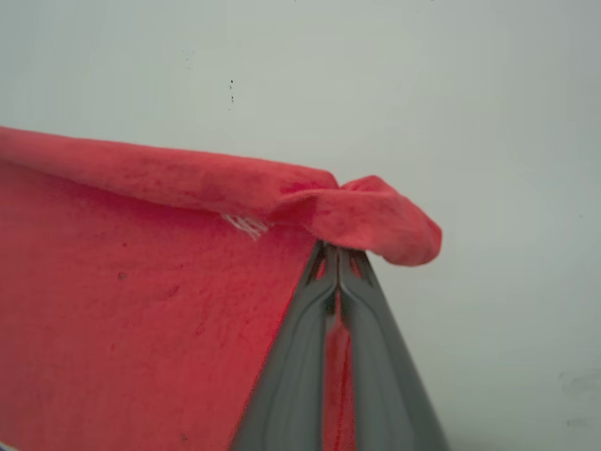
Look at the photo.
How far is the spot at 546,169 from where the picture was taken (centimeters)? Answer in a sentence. The distance from the camera to the spot at 546,169 is 37.9 centimetres.
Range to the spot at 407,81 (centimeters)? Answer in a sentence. The spot at 407,81 has a depth from the camera of 42.1 centimetres.
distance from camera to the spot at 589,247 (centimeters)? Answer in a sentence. Measured from the camera, the spot at 589,247 is 38.3 centimetres away.
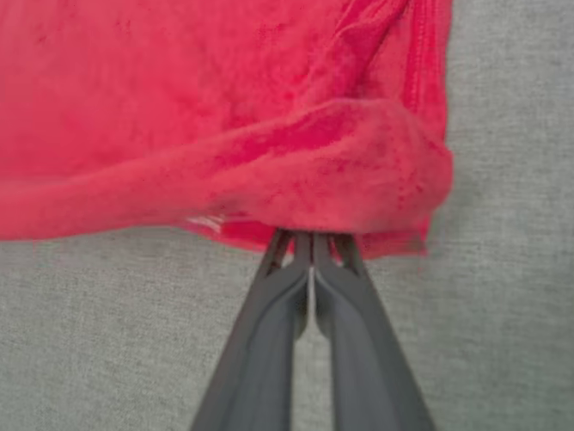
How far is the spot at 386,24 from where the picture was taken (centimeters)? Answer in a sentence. The distance from the camera to the spot at 386,24 is 16.7 centimetres.
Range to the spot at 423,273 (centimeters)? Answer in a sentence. The spot at 423,273 has a depth from the camera of 14.5 centimetres.
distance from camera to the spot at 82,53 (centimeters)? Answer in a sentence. Measured from the camera, the spot at 82,53 is 24.1 centimetres away.
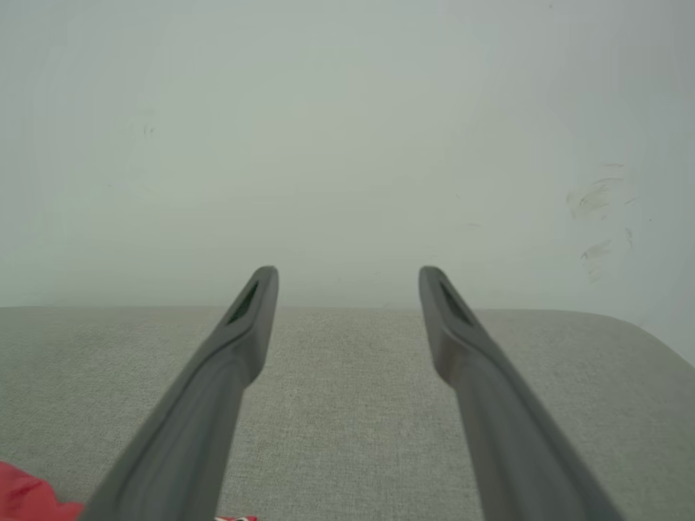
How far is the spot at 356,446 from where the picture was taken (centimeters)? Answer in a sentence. The distance from the camera to the spot at 356,446 is 27.6 centimetres.
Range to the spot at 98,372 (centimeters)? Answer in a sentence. The spot at 98,372 has a depth from the camera of 37.2 centimetres.
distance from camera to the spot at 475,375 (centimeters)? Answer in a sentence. Measured from the camera, the spot at 475,375 is 7.4 centimetres away.
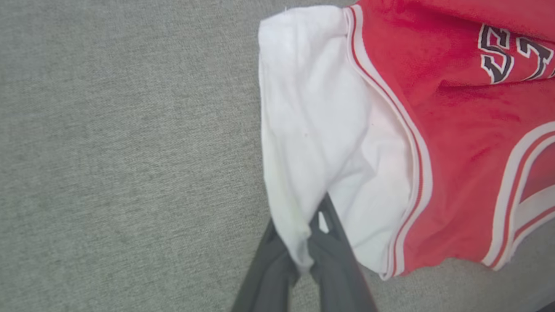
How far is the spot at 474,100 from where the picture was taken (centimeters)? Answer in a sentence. The distance from the camera to the spot at 474,100 is 19.3 centimetres.
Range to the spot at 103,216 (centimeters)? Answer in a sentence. The spot at 103,216 has a depth from the camera of 16.7 centimetres.
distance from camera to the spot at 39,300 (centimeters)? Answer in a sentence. Measured from the camera, the spot at 39,300 is 15.5 centimetres away.
